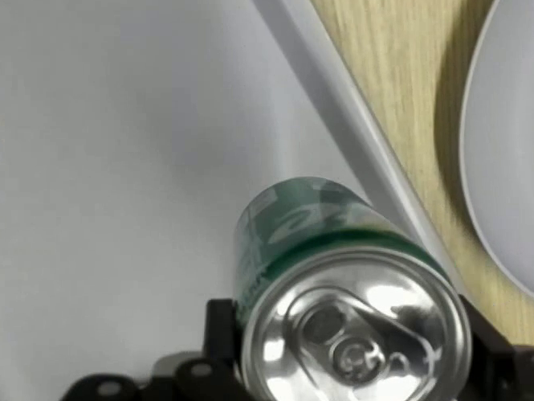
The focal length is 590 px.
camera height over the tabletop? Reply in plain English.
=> The camera is at 28.0 centimetres.
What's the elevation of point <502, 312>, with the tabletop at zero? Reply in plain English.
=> Its height is 0.0 centimetres.
